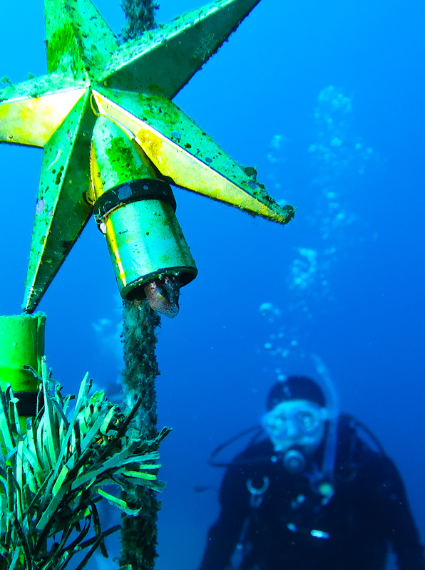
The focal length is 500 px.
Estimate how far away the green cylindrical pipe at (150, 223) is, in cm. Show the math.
Edge pixels: (102, 116), (154, 280)
Physical size ≈ 12.5 cm
Apparent size = √((154 - 102)² + (280 - 116)²) = 172 px
Distance from the camera = focal length · physical size / apparent size = 500 · 12.5 / 172 = 36.3 cm
